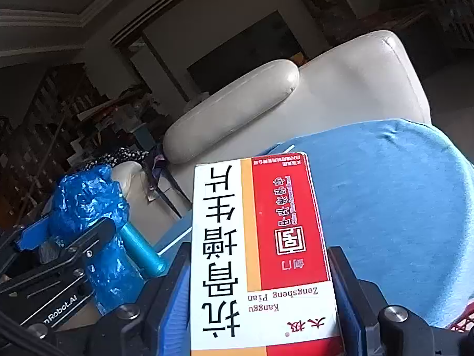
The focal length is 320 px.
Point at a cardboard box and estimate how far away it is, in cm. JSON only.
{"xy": [262, 303], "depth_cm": 9.2}
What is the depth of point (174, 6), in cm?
451.1
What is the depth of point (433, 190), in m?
0.470
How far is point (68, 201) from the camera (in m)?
0.247
